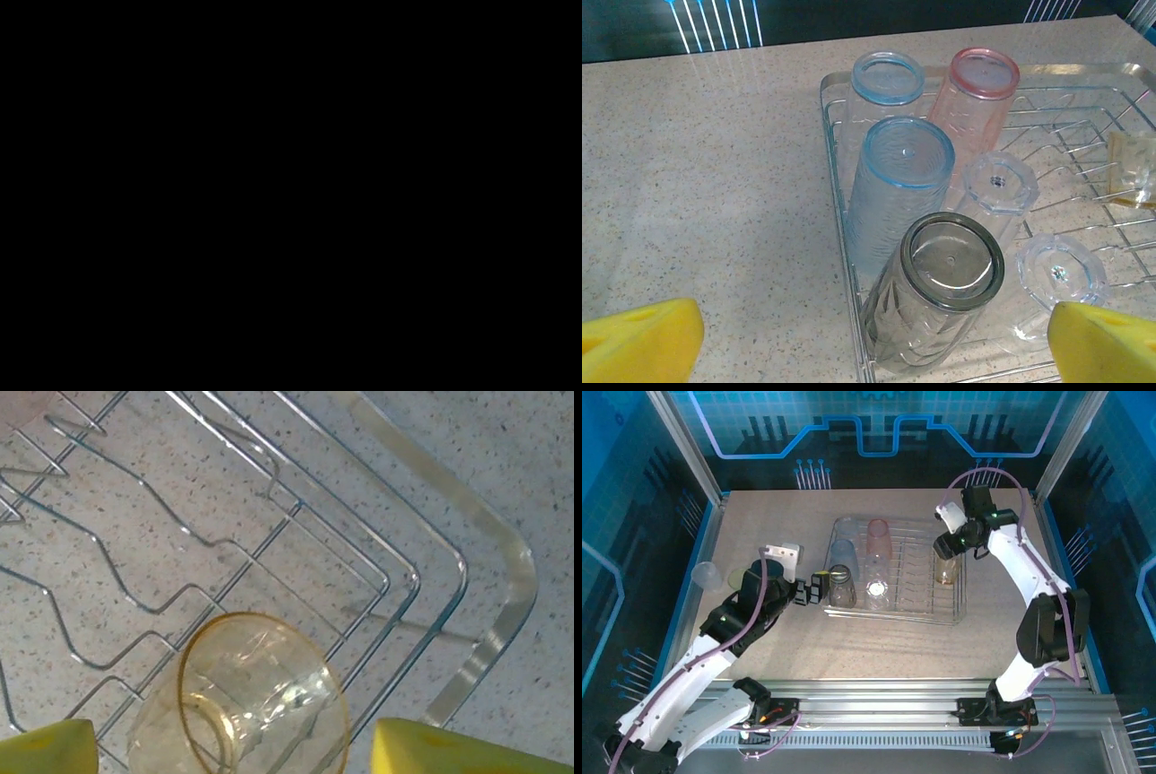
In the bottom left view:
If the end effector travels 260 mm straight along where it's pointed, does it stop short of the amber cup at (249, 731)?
no
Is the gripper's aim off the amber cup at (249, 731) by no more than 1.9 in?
no
